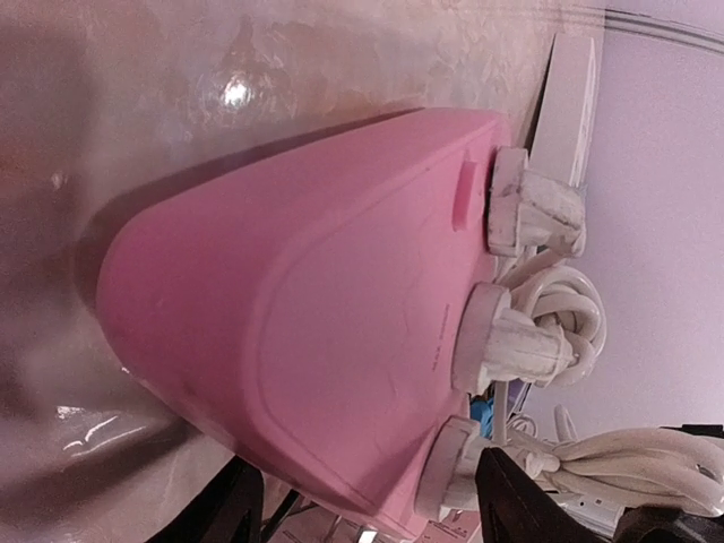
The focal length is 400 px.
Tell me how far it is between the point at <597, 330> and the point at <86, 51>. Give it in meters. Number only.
0.194

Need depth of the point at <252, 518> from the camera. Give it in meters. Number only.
0.084

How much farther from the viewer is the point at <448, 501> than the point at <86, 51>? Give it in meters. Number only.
0.052

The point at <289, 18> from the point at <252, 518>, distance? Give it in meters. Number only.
0.121

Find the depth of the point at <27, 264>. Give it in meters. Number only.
0.053

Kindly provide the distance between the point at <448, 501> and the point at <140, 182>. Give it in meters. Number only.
0.113

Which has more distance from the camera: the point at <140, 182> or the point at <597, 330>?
point at <597, 330>

